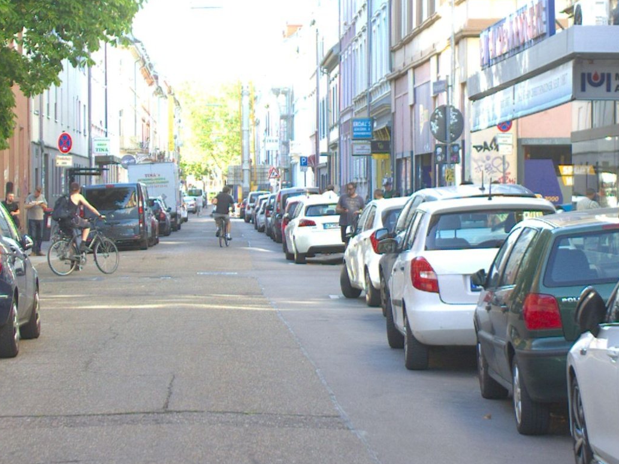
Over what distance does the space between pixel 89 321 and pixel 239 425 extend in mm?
10716

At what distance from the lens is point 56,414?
1414 centimetres

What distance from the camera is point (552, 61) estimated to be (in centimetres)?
2621

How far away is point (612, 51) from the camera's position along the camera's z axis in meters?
23.3

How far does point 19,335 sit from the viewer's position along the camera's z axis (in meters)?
19.2

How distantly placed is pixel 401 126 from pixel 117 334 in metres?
46.9

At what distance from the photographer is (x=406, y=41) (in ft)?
225

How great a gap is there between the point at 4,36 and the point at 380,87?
1555 inches

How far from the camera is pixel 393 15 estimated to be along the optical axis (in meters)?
72.0

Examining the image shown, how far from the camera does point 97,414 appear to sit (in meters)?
14.2

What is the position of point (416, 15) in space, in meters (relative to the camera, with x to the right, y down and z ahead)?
(3.27, -6.54, 62.71)

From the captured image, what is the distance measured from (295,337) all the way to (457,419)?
738cm

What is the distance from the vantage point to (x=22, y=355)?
1924cm

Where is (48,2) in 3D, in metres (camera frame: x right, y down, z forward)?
(-5.85, -5.11, 45.83)

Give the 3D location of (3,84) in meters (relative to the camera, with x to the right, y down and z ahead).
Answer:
(-6.87, -3.29, 45.89)

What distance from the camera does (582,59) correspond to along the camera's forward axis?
24.9 meters
